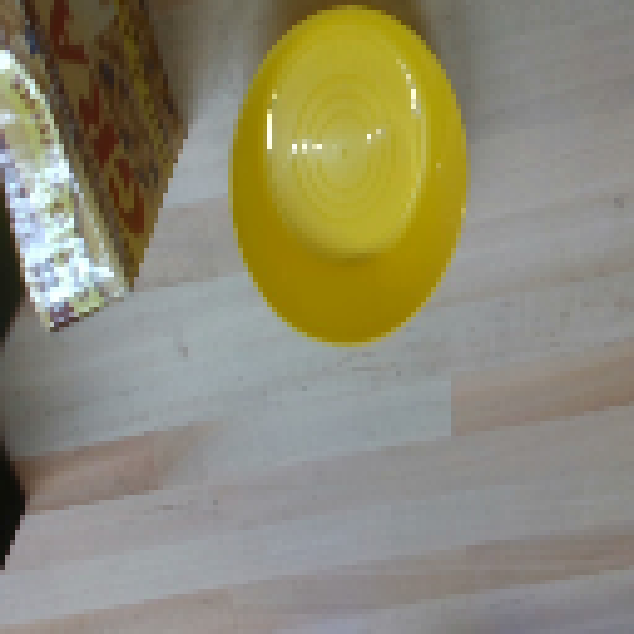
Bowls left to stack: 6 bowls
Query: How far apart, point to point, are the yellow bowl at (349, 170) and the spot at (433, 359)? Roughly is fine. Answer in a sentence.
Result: From the yellow bowl at (349, 170) to the spot at (433, 359) it is 4 inches.
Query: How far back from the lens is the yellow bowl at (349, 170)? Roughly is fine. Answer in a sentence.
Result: Along the camera's viewing axis, the yellow bowl at (349, 170) is 14 inches out.
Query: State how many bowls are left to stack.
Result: There are 6 bowls left to stack.
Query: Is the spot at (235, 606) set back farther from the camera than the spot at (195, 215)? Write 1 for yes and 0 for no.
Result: 1
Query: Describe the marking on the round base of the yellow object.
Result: Concentric rings
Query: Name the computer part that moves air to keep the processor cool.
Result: The cooling fan
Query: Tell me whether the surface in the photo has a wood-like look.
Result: Yes, it does
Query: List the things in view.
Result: An upside-down yellow bowl and a shiny patterned package with red lettering are on a light wooden surface, with dark shapes at the left edge.
